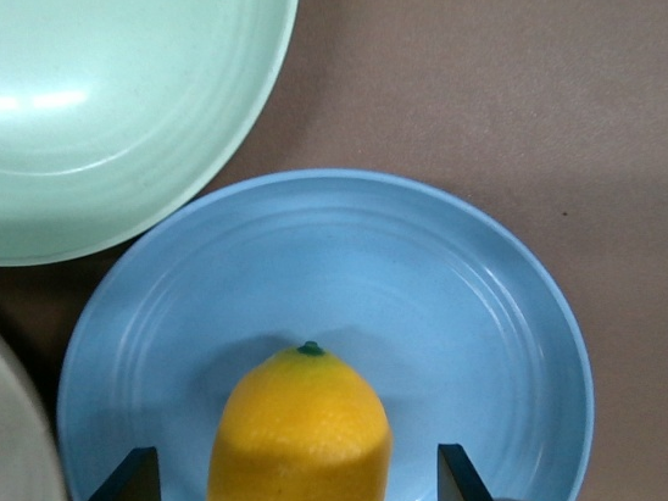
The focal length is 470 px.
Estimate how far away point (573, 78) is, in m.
0.174
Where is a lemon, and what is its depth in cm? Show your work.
Pixel: (300, 456)
Endpoints: (212, 450), (387, 470)
Size in the image = sqrt((387 - 212)^2 + (470 - 450)^2) = 176 px
Real size ≈ 5.5 cm
Distance = focal length * real size / size in the image = 470 * 5.5 / 176 = 14.7 cm
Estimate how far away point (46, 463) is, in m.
0.168
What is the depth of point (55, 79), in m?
0.161
